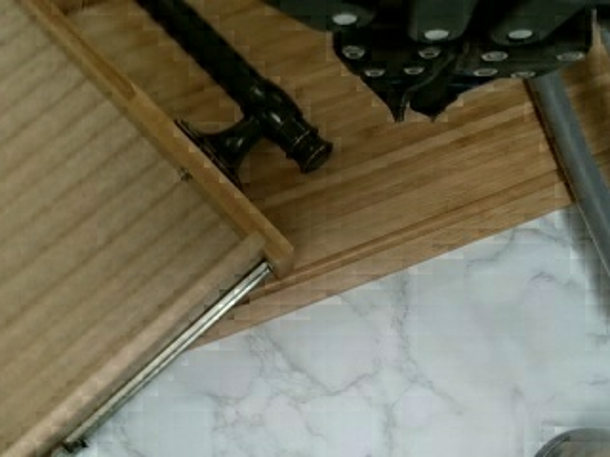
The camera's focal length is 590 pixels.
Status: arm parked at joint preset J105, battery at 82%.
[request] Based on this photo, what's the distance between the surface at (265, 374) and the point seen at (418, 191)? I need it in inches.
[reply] 6.3 in.
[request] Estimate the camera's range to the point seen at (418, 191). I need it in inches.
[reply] 15.8 in.
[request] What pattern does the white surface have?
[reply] Grey marble-like veins
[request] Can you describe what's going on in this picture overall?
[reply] A camera looks down at a wooden piece of furniture with what looks like an open drawer, which has a shiny metal rail along its side and a black handle on its front. The dark gripper fingers reach in from the top, and a white marble-patterned surface lies below. A grey bar runs down the right side, and part of a round object shows in the bottom right corner.
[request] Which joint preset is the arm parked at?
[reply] J105
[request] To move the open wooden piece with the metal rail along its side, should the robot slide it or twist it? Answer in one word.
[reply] Slide
